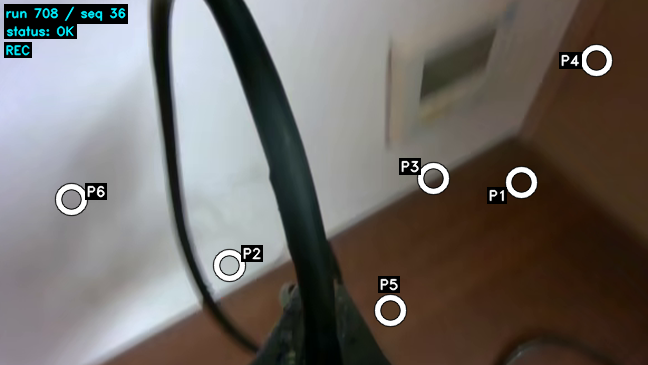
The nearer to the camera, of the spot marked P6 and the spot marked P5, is the spot marked P6.
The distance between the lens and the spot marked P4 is 40 centimetres.
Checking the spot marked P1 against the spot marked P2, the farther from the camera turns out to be the spot marked P1.
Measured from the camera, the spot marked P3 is 52 centimetres away.
